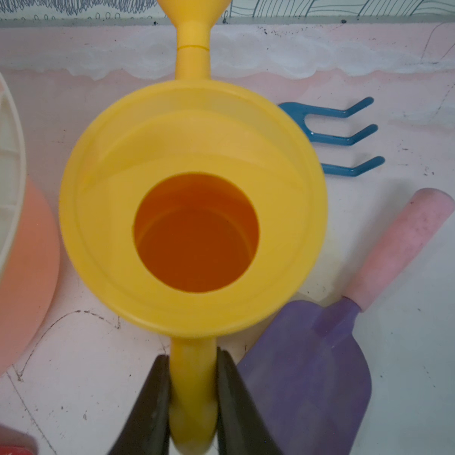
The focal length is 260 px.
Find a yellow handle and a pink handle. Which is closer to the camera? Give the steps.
Yellow handle: pixel (194, 403), depth ~ 8.2 cm
Pink handle: pixel (429, 207), depth ~ 18.3 cm
Comparison: 8.2 < 18.3
Answer: yellow handle
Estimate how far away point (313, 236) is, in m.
0.083
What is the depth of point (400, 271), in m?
0.182
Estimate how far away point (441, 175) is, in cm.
22.9
